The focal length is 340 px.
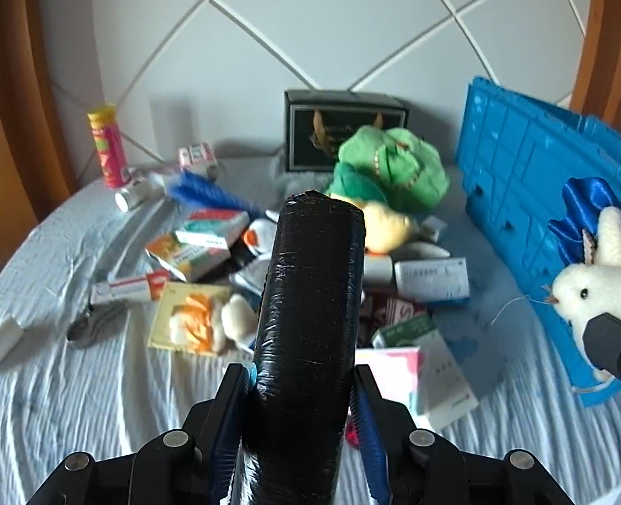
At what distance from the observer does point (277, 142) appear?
2.814 ft

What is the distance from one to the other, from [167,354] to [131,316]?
0.092m

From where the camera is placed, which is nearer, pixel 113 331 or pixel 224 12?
pixel 113 331

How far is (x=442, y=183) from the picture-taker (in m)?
0.614

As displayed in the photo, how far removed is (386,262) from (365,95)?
47.0cm

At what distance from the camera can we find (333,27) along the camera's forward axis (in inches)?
26.50

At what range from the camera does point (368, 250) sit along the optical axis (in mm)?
519

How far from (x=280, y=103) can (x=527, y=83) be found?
2.337 ft

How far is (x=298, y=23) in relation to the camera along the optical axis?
2.165 feet

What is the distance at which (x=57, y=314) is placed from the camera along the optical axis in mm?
433

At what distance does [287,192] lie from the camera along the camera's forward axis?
0.624 m

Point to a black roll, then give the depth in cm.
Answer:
[301, 348], 10.5 cm

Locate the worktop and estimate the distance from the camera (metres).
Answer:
(46, 392), 0.330 metres

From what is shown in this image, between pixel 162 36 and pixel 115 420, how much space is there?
30.95 inches

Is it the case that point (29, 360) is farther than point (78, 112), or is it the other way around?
point (78, 112)

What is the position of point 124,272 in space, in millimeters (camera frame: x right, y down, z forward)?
(-310, 29, 508)

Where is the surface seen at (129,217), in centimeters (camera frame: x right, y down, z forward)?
(-36.8, -7.9, 62.7)

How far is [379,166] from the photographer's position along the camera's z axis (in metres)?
0.612

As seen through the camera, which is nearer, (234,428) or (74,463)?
(74,463)
